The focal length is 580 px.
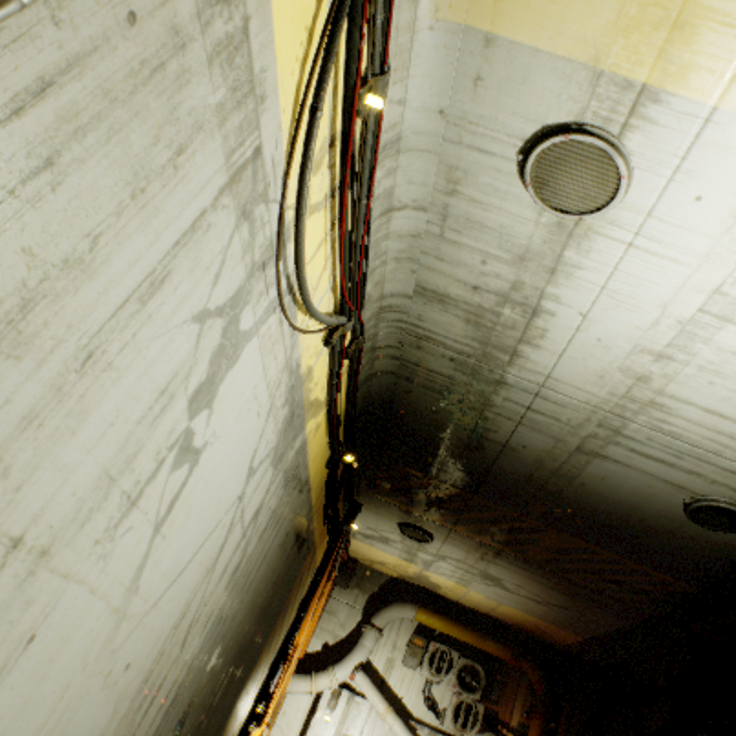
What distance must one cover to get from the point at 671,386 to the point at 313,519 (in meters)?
5.14

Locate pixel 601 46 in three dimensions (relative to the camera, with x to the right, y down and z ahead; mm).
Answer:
(1510, -2070, 3575)

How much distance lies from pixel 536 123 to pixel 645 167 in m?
0.87

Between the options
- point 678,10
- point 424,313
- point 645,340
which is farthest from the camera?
point 424,313

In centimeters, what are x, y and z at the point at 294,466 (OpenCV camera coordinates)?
(-72, 100, 610)

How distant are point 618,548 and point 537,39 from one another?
27.4 ft

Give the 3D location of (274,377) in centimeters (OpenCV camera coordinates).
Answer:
(-66, 6, 434)

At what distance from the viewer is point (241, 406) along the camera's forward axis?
3926 millimetres

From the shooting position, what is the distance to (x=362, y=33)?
9.80ft

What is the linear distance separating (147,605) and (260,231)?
2373 mm

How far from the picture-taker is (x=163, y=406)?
290cm

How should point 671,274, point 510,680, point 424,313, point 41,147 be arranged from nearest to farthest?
point 41,147
point 671,274
point 424,313
point 510,680

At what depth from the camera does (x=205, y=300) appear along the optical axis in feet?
9.42

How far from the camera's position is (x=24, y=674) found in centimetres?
269

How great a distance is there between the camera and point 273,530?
629cm

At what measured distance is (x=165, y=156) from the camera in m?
2.15

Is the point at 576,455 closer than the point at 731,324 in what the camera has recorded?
No

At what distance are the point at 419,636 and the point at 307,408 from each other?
499 inches

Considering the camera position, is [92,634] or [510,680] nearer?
[92,634]

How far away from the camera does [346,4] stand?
271 cm

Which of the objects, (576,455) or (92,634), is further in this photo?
(576,455)

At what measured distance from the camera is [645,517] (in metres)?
8.29

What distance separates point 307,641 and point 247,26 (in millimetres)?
16117
